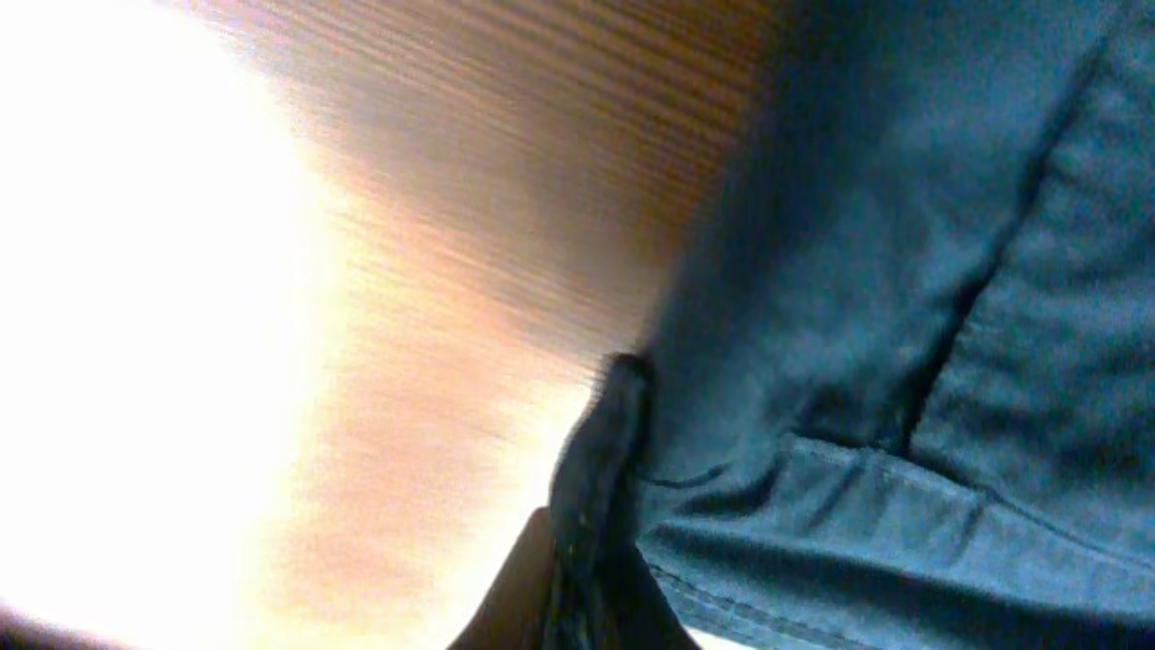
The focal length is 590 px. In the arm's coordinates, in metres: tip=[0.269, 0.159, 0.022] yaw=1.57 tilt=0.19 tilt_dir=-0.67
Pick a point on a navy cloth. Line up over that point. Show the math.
Navy cloth: at (859, 452)
Where the gripper would land: (592, 393)
Offset right in the picture ~ 0.059 m
Offset up in the picture ~ -0.013 m
Picture right, in the arm's axes = (cos(yaw), sin(yaw)) = (cos(1.57), sin(1.57)) = (0.001, 1.000)
Picture up, in the arm's axes = (-sin(yaw), cos(yaw)) = (-1.000, 0.001)
Move = offset right * picture right + offset up * picture up = 0.059 * (0.001, 1.000) + (-0.013) * (-1.000, 0.001) = (0.013, 0.059) m
Target = tip + move = (0.269, 0.159) + (0.013, 0.059) = (0.282, 0.218) m
Distance to move = sqrt(0.013**2 + 0.059**2) = 0.060 m
Lined up before moving (within 0.02 m)? 0.060 >= 0.02, so no
